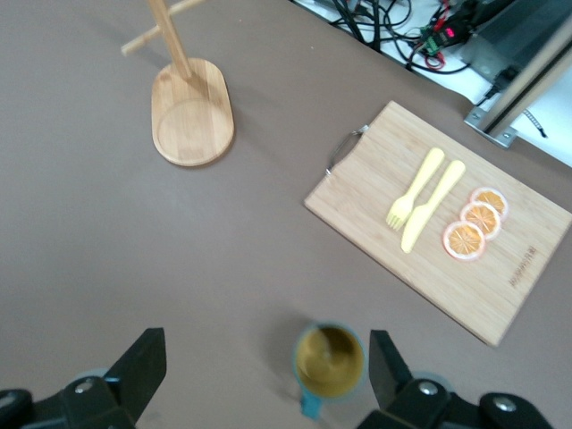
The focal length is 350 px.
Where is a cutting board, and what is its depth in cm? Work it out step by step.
Pixel: (481, 292)
Edges: (342, 161), (534, 282)
Span in pixels = sqrt((534 - 342)^2 + (282 - 161)^2) = 227 px
True span ≈ 32.5 cm
Depth = focal length * true span / span in pixels = 350 * 32.5 / 227 = 50.1 cm
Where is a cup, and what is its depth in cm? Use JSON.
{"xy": [328, 359], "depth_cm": 43.2}
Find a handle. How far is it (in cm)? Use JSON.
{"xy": [435, 155], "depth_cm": 54.0}
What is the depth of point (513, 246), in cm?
49.9
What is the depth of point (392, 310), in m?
0.489
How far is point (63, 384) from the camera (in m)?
0.466
